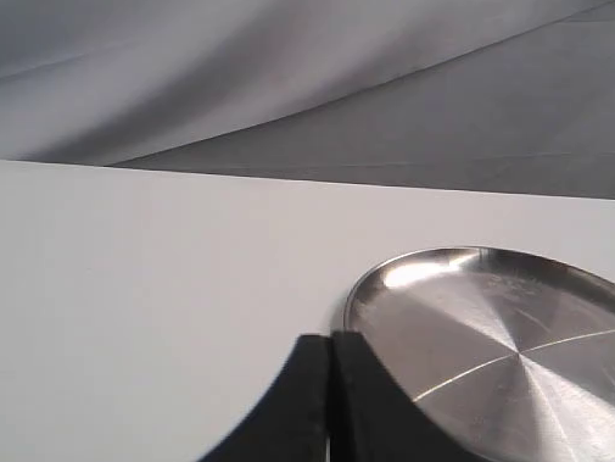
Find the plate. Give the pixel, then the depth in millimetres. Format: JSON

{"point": [534, 360], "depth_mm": 435}

